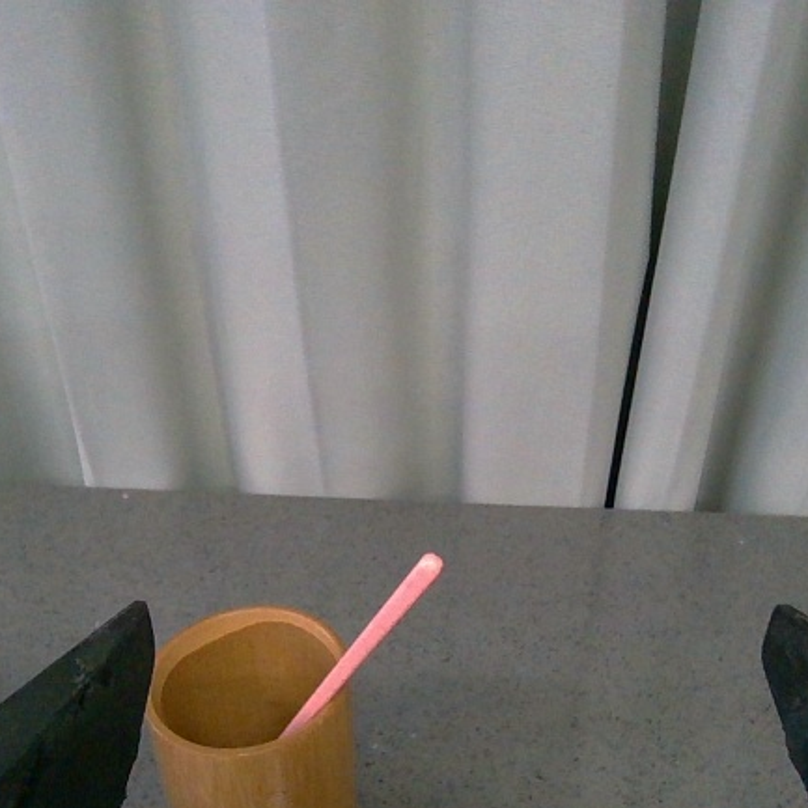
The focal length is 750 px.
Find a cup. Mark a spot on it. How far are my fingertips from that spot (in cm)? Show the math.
Where the fingertips would meet: at (442, 624), depth ≈ 10.0 cm
Cup: at (264, 807), depth ≈ 27.6 cm
Forward = object depth − fingertip depth = 27.6 − 10.0 = 17.6 cm
Right of the fingertips ≈ -5.3 cm
Down from the fingertips ≈ 10.8 cm
Total distance = √(forward² + right² + down²) = √(17.6² + (-5.3)² + 10.8²) = 21.3 cm
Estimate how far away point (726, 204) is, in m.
0.486
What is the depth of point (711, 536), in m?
0.592
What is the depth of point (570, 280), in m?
0.526
